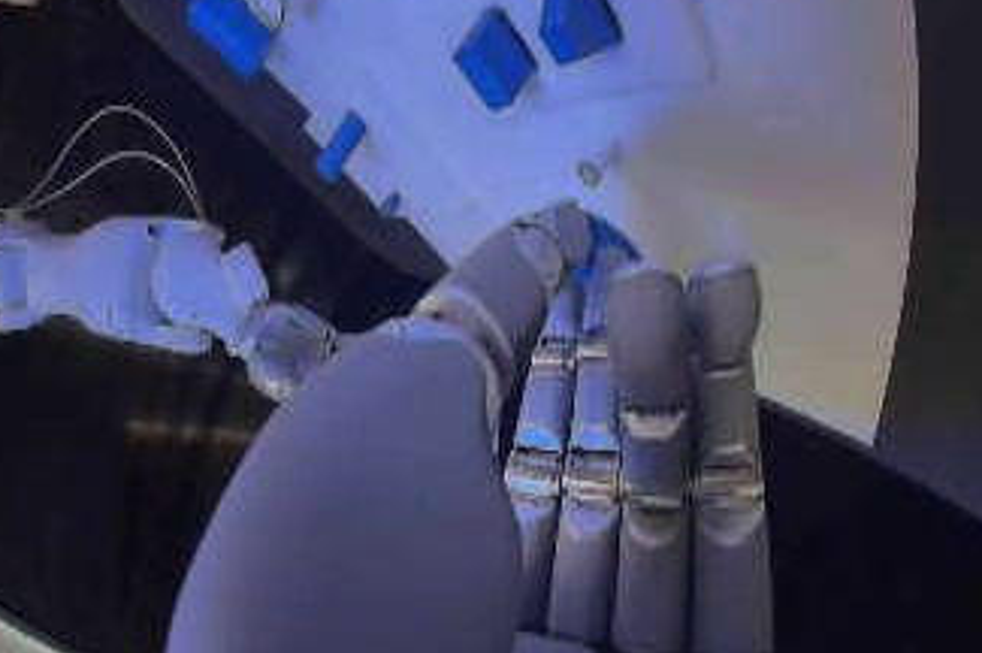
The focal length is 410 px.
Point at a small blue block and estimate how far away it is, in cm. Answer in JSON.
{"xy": [494, 58], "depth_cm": 10.5}
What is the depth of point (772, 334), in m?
0.145
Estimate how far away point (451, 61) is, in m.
0.142
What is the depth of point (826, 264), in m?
0.096
